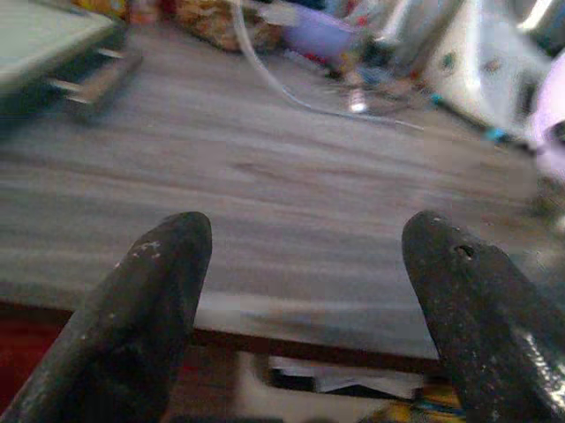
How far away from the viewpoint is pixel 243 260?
18.6cm

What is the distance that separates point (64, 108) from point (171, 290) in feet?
0.765

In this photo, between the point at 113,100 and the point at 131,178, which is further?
the point at 113,100

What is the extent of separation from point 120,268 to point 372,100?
18.99 inches

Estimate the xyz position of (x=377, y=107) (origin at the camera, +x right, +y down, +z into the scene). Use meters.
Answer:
(0.123, -0.138, 0.474)

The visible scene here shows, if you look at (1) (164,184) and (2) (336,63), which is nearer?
(1) (164,184)

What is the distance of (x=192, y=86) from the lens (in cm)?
34.9

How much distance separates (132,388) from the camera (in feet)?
0.201

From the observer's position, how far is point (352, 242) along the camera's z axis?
0.228 metres

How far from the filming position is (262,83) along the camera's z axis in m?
0.415

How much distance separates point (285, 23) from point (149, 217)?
1.281 feet

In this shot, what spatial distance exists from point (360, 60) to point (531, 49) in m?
0.266

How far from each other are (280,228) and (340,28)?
17.67 inches

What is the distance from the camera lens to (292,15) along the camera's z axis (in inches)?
18.91

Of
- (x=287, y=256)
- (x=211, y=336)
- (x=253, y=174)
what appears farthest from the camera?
(x=253, y=174)

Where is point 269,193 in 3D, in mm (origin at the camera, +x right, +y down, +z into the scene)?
(-10, -12, 241)

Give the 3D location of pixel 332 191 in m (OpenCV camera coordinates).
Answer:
(0.036, -0.015, 0.270)

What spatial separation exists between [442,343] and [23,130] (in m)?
0.248

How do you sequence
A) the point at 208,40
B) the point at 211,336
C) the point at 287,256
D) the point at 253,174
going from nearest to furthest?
the point at 211,336
the point at 287,256
the point at 253,174
the point at 208,40

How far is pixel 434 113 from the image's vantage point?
21.35 inches

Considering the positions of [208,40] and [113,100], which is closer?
[113,100]

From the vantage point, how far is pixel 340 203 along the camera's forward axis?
0.857ft

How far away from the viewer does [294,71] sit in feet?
1.606
